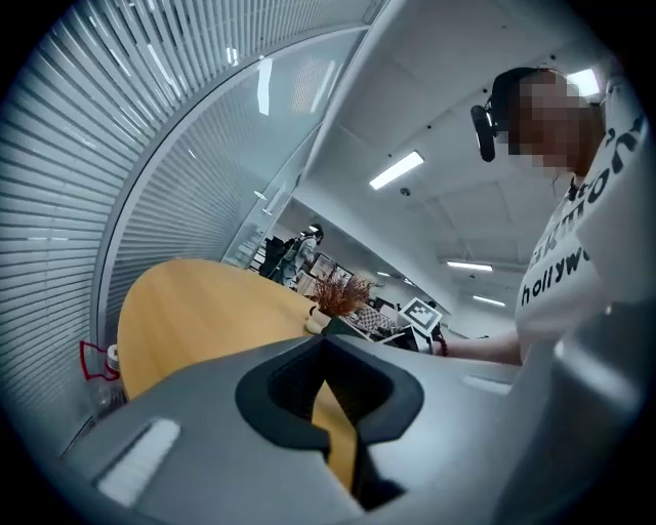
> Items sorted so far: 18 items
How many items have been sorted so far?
18 items have been sorted so far.
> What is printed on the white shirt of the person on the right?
It has dark lettering printed on it.
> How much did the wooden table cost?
I can't tell the table's price from the photo.
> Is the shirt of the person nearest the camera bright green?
No, it's white.
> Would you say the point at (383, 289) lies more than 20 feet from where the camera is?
nope
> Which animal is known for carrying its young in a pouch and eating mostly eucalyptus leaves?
The koala carries its young in a pouch and eats mostly eucalyptus leaves.
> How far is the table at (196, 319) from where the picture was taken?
0.8 feet
